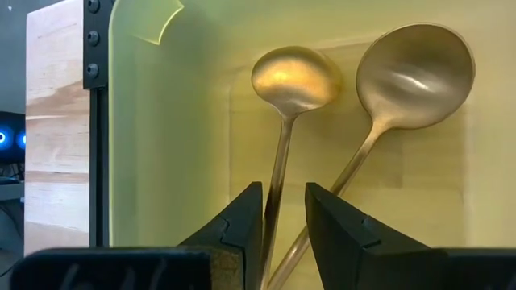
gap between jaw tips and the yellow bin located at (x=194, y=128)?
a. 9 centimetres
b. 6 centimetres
b

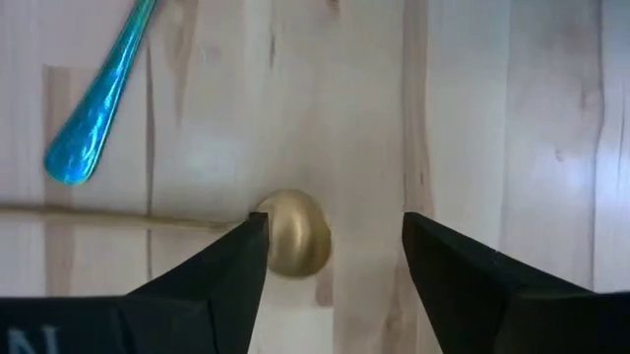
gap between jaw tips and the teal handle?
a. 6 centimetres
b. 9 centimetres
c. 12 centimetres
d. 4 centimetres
c

